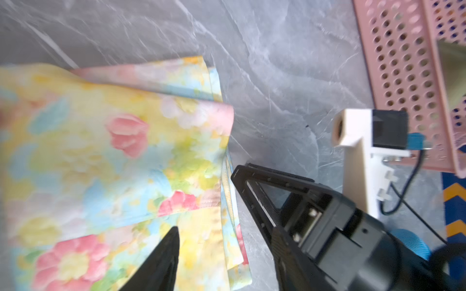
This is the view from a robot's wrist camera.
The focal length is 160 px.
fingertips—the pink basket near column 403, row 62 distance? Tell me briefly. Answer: My estimate: 36 centimeters.
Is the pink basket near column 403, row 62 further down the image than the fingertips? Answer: No.
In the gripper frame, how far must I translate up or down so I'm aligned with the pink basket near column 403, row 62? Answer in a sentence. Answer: It's 8 centimeters up.
